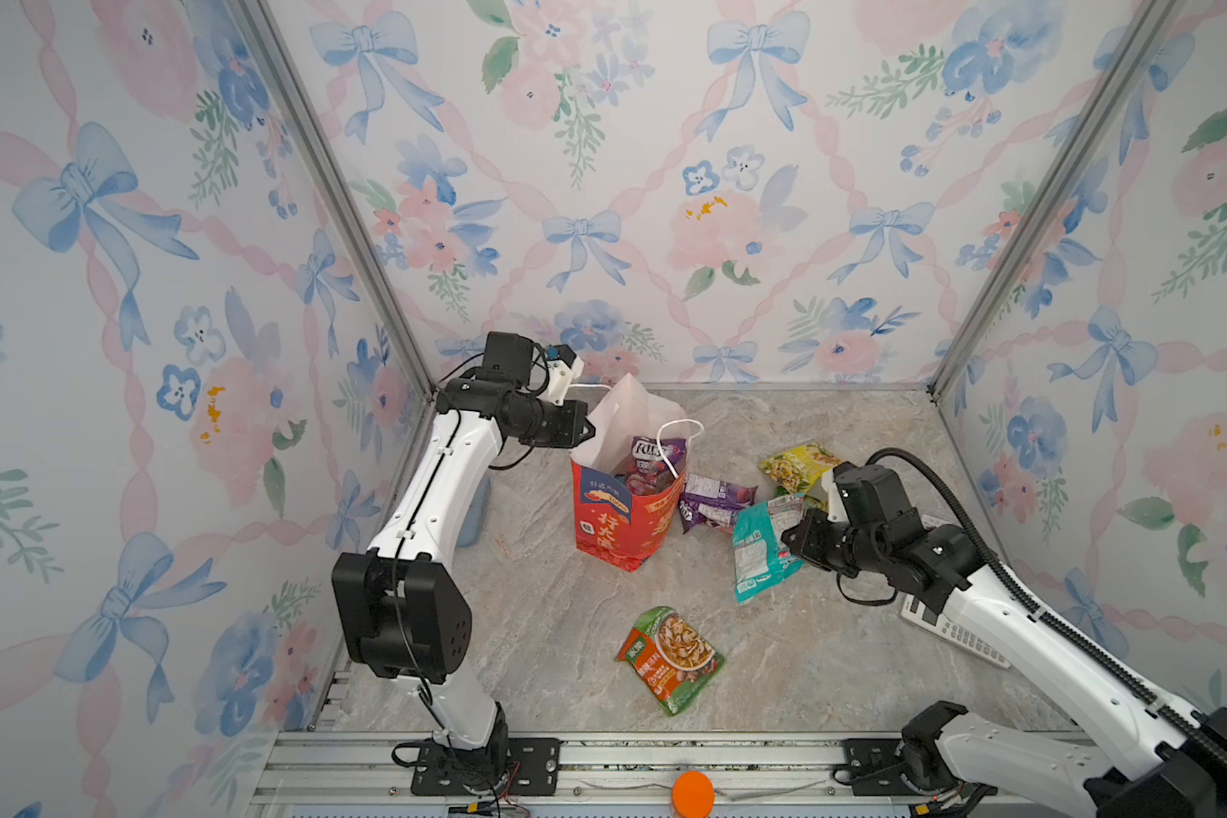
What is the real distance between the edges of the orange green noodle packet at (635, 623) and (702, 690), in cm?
14.6
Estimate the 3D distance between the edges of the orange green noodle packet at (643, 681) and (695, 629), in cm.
11.6
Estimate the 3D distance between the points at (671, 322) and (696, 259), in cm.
15.1
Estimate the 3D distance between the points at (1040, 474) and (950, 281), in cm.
40.4
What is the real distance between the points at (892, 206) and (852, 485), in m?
0.61
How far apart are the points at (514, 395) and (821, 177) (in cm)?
67.1
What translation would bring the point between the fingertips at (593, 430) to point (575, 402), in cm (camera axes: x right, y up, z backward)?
-1.3, 3.6, 10.5
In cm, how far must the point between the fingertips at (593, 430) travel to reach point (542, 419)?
14.1
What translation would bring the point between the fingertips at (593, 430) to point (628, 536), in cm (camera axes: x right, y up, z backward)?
5.4, -17.2, -3.4
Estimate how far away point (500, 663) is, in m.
0.85
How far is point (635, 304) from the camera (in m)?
1.11
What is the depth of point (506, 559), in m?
0.96
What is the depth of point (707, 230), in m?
0.99
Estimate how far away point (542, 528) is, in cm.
100.4
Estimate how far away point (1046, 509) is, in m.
0.94
